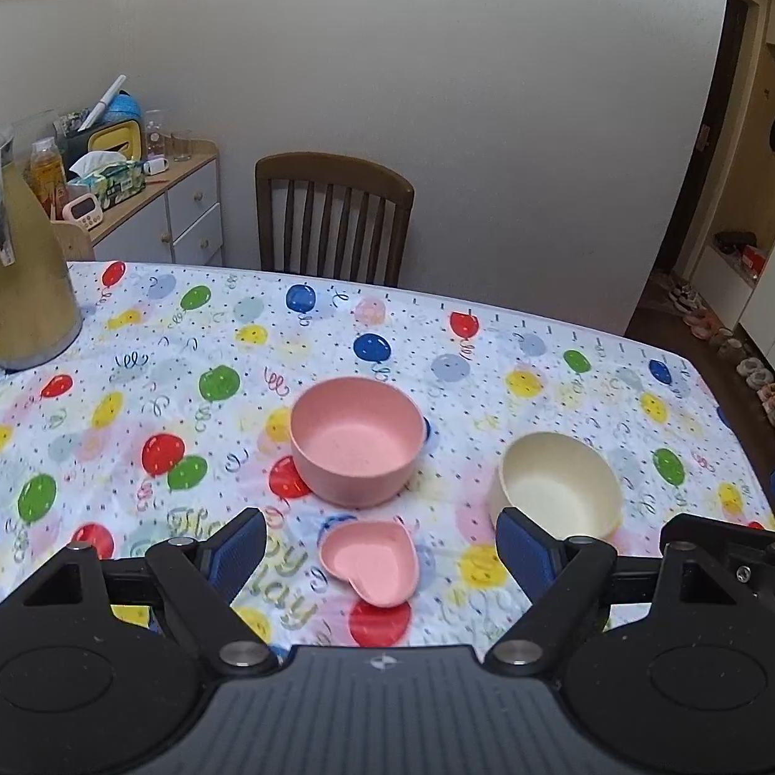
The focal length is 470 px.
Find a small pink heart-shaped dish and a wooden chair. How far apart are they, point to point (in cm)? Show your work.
Small pink heart-shaped dish: pixel (369, 561), depth ~ 34.5 cm
Wooden chair: pixel (332, 216), depth ~ 118.6 cm
Offset across the image ~ 63.9 cm
Depth offset = 118.6 - 34.5 = 84.1 cm
Distance = sqrt(offset across the image**2 + depth offset**2) = sqrt(63.9**2 + 84.1**2) = 105.6 cm
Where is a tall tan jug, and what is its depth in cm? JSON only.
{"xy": [15, 263], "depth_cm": 37.7}
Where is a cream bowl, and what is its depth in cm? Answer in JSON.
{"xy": [558, 493], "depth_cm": 41.0}
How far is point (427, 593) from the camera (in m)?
0.333
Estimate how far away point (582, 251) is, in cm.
119.6
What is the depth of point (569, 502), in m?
0.404
